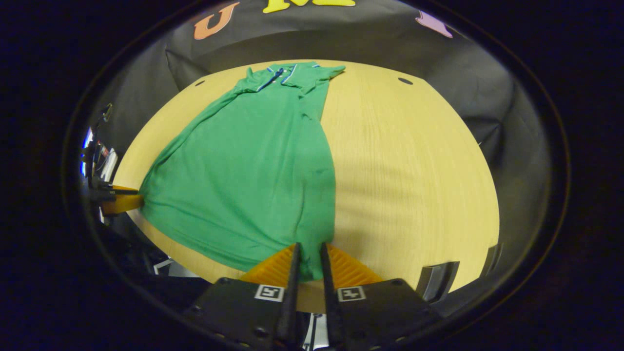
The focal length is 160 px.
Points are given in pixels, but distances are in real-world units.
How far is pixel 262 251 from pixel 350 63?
0.67 metres

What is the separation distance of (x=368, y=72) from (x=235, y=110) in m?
0.42

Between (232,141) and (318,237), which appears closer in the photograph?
(318,237)

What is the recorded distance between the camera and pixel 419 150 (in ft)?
0.65

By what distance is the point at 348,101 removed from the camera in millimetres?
258

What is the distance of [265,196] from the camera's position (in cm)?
16.5

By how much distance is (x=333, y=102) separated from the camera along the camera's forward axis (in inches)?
10.05

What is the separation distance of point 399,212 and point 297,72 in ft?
1.43

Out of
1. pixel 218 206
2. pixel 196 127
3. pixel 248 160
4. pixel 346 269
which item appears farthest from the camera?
pixel 196 127

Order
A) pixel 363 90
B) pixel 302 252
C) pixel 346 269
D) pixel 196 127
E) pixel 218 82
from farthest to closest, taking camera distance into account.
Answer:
pixel 218 82 → pixel 363 90 → pixel 196 127 → pixel 302 252 → pixel 346 269

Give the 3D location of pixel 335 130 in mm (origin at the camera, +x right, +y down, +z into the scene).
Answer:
(32, -81, 216)

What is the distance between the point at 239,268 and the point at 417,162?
271 millimetres

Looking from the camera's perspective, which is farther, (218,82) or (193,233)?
(218,82)

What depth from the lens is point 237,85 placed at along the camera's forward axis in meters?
0.30

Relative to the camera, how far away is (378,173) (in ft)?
0.59

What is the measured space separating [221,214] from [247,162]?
0.08 metres

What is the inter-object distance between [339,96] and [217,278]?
15.17 inches

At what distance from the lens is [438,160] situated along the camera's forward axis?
0.615 feet

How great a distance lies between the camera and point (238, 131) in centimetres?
21.8

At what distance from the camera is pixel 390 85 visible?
31.5cm

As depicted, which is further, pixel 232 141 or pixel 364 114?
pixel 364 114

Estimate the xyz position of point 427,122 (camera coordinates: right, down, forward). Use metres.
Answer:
(0.233, -0.132, 0.234)

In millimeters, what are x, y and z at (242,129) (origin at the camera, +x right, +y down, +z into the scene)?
(-113, -91, 220)
